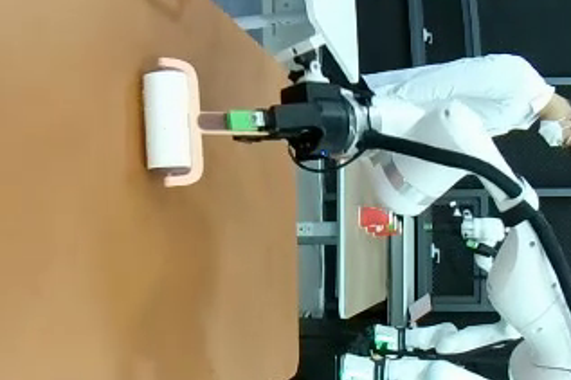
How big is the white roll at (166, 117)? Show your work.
True size ~ 10.2 cm
Edge pixels: (165, 70), (169, 169)
Apparent size = sqrt((169 - 165)**2 + (169 - 70)**2) = 99 px
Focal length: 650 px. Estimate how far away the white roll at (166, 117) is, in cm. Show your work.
Distance from the camera = focal length * true size / apparent size = 650 * 10.2 / 99 = 67.0 cm
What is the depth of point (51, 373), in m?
0.511
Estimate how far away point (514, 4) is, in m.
4.051
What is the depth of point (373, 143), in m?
0.812
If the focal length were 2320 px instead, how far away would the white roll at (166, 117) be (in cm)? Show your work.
Distance from the camera = focal length * true size / apparent size = 2320 * 10.2 / 99 = 239.0 cm
